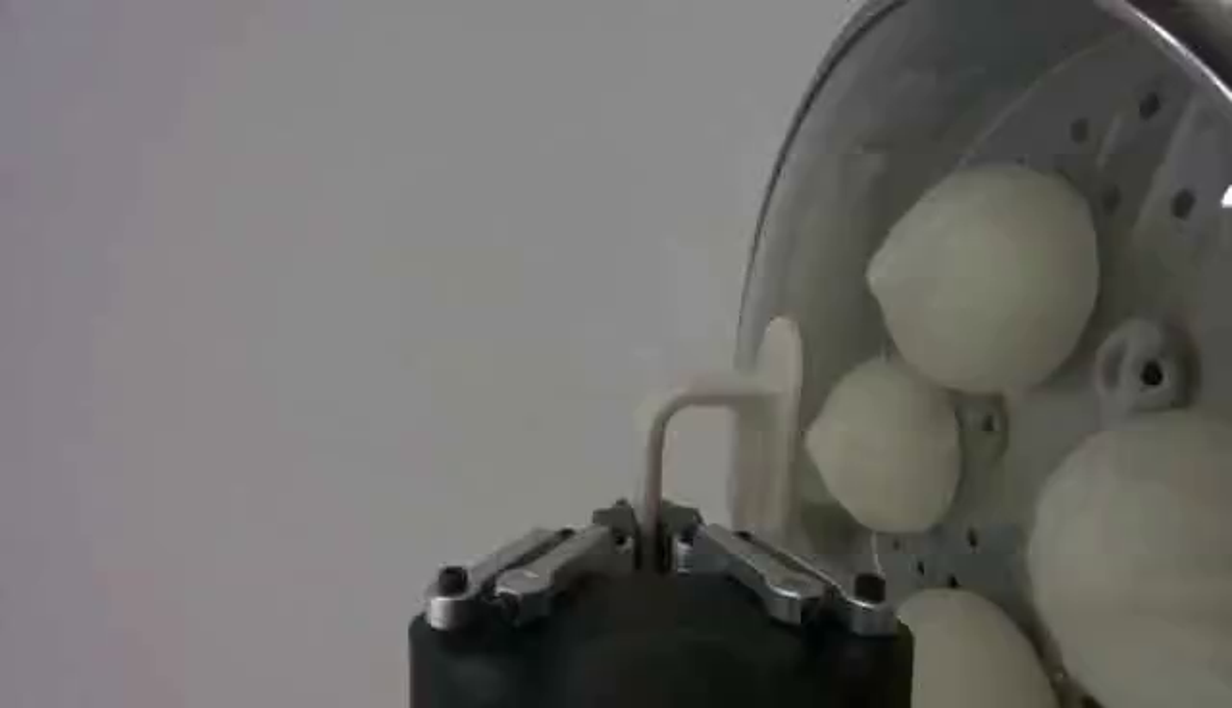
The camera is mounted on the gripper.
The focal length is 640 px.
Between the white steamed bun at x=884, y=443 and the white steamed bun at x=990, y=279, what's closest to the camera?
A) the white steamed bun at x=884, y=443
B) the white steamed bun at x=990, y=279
B
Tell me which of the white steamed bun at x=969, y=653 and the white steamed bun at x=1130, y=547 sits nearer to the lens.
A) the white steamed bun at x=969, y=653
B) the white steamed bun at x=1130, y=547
B
